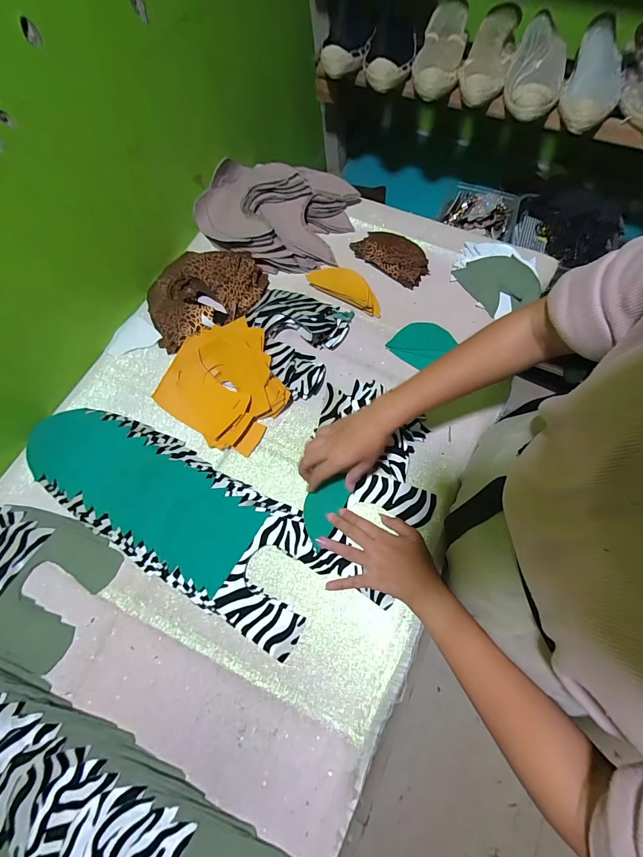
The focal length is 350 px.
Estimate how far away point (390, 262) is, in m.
0.619
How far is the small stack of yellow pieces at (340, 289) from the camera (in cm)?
60.4
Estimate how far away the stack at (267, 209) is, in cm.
62.7
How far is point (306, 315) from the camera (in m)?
0.547
